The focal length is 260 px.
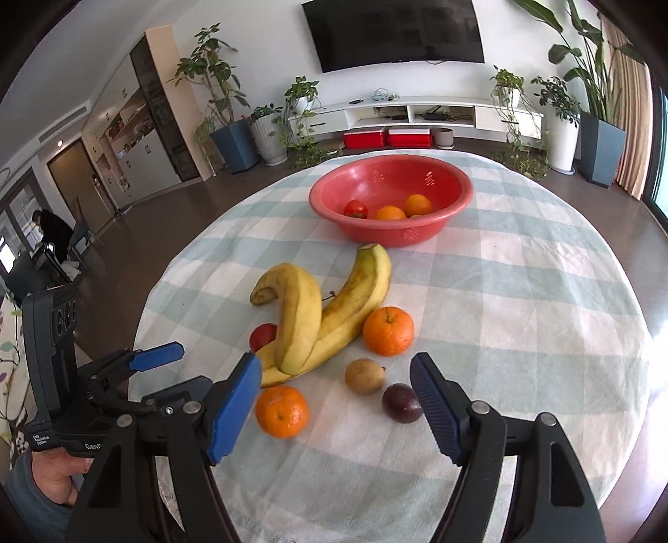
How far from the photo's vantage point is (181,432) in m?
0.058

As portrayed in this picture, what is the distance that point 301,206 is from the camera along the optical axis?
39.6 cm

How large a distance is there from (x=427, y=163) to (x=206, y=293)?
0.342m

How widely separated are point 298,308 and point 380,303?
2.93 inches

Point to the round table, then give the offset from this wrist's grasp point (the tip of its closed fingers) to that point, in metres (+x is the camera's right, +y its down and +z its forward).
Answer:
(543, 267), offset (0.220, -0.060, 0.075)

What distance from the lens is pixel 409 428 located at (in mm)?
150

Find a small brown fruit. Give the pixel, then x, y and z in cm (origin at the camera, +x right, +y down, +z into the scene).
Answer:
(365, 376), at (2.0, 5.8, 16.5)

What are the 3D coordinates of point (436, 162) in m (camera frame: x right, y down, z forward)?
(0.137, -0.171, 0.295)

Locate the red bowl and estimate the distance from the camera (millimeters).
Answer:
(418, 236), 245 millimeters

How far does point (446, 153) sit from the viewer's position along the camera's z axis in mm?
452

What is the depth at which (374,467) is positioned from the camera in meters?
0.136

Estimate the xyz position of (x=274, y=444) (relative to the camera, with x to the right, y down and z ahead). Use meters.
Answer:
(-0.045, 0.114, 0.160)

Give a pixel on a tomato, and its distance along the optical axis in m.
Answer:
(262, 336), 0.202 m

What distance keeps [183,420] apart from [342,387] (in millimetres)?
135

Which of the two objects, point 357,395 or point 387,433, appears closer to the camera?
point 387,433

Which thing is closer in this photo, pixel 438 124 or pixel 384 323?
pixel 384 323

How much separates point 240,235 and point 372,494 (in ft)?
1.201

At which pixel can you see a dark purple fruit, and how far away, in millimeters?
(401,403), 143 millimeters

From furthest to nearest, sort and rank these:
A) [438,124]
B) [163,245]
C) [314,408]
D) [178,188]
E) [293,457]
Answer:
[178,188]
[163,245]
[438,124]
[314,408]
[293,457]

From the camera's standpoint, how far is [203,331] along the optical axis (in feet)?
0.838

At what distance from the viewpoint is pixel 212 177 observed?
2.592 meters

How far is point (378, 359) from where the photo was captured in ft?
0.628
